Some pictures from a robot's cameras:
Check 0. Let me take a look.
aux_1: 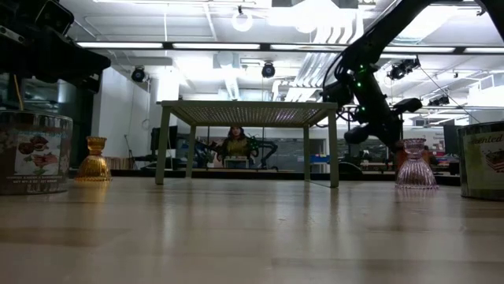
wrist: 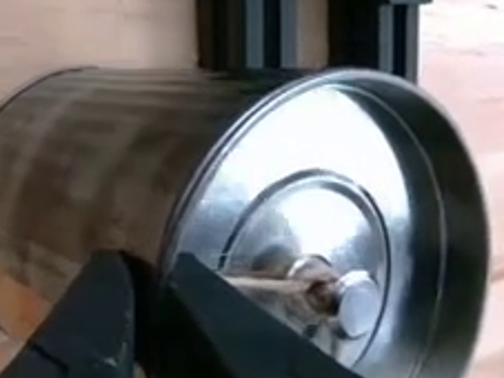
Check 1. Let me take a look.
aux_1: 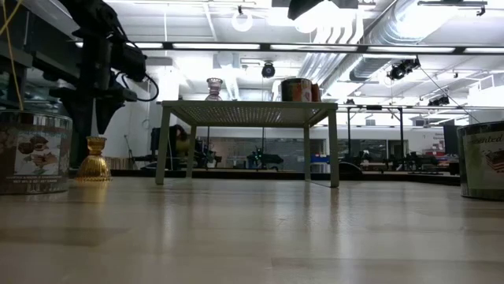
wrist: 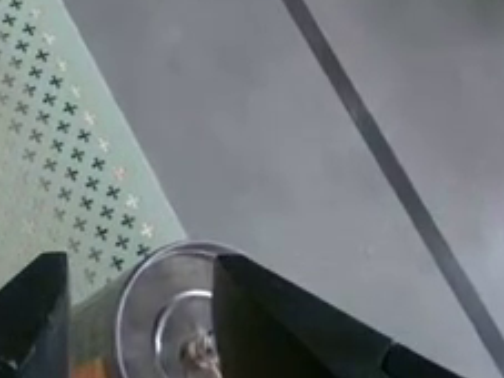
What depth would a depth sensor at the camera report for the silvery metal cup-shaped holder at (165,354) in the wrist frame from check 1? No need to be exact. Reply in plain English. The range from the camera to the silvery metal cup-shaped holder at (165,354) in the wrist frame from check 1 is 24 centimetres.
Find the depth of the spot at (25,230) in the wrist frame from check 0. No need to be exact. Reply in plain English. Along the camera's viewing axis, the spot at (25,230) in the wrist frame from check 0 is 13 centimetres out.
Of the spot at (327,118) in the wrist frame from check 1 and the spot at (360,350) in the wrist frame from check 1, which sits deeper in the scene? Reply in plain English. Comparing the spot at (360,350) in the wrist frame from check 1 and the spot at (327,118) in the wrist frame from check 1, the more distant object is the spot at (327,118) in the wrist frame from check 1.
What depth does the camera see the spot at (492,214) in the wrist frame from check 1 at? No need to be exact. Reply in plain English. Seen from the camera, the spot at (492,214) in the wrist frame from check 1 lies at a depth of 215 centimetres.
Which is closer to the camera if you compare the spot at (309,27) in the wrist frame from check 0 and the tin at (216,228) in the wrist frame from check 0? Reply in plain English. For the spot at (309,27) in the wrist frame from check 0 versus the tin at (216,228) in the wrist frame from check 0, closer to the camera is the tin at (216,228) in the wrist frame from check 0.
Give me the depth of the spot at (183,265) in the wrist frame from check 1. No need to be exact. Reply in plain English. The distance between the lens and the spot at (183,265) in the wrist frame from check 1 is 26 centimetres.
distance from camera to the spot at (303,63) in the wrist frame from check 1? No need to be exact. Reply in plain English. Measured from the camera, the spot at (303,63) in the wrist frame from check 1 is 198 centimetres away.
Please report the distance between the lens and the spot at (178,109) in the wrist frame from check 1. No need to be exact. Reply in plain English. The scene depth at the spot at (178,109) in the wrist frame from check 1 is 169 centimetres.
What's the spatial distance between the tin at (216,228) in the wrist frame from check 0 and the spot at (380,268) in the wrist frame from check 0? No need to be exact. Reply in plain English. The Euclidean distance from the tin at (216,228) in the wrist frame from check 0 to the spot at (380,268) in the wrist frame from check 0 measures 4 centimetres.
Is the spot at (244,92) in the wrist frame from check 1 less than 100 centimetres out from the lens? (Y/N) N
